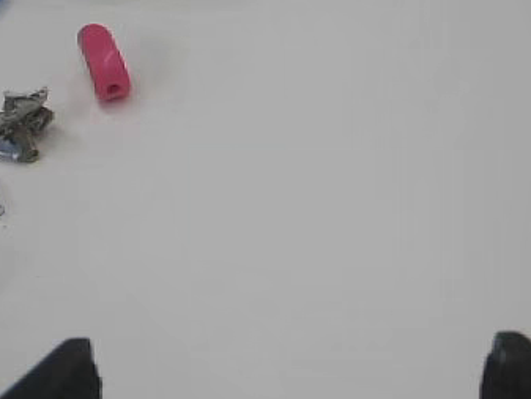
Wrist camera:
Could you estimate how far the pink sharpener seen at (x=103, y=63) is from the fingertips of the gripper? In metres, please. Leave out the unit.
0.335
